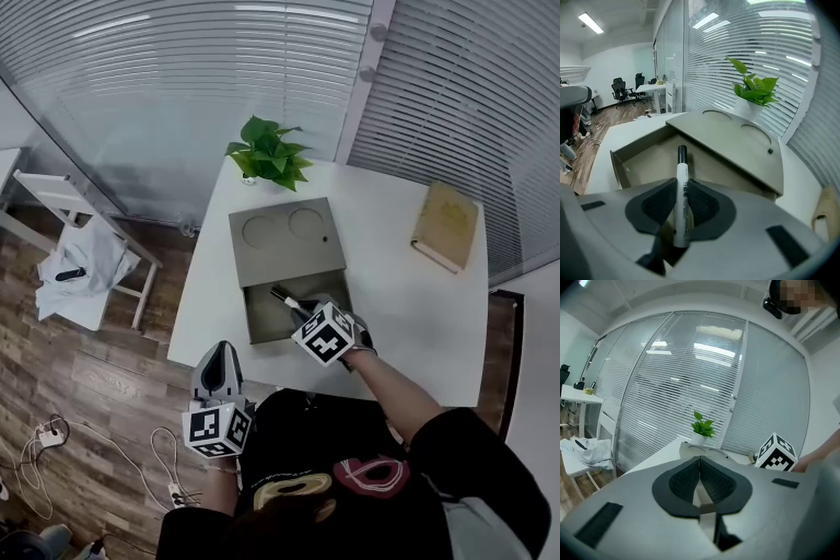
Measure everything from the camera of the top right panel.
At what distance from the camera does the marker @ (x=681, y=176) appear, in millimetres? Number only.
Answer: 111
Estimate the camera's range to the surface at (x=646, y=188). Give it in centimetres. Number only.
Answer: 6.5
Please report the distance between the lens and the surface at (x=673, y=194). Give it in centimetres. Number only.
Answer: 9.1
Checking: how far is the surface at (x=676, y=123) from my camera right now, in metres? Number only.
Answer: 0.167
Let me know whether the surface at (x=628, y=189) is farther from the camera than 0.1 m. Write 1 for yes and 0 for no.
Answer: 0
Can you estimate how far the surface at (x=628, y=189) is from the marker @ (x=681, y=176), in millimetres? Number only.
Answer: 71
